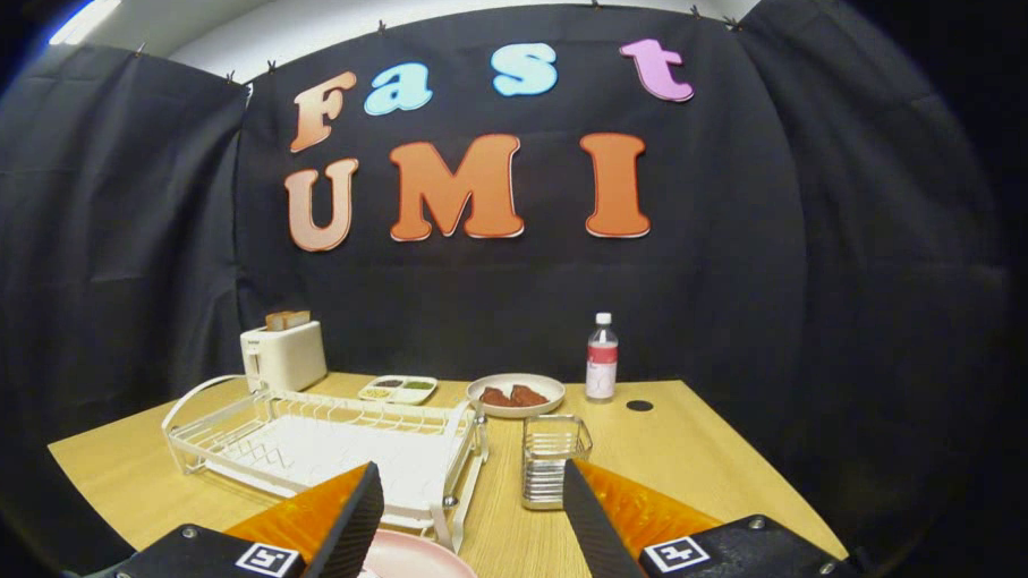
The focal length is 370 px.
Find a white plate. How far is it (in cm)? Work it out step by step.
Position in the image: (506, 379)
Opposite edges: (467, 395), (563, 395)
Size in pixels = 563 - 467 = 96 px
Physical size: about 18.8 cm
Depth = focal length * physical size / size in pixels = 370 * 18.8 / 96 = 72.5 cm
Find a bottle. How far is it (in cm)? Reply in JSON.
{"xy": [601, 373], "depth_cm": 64.4}
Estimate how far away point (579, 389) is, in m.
0.730
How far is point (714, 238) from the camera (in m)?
0.699
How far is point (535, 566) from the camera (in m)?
0.260
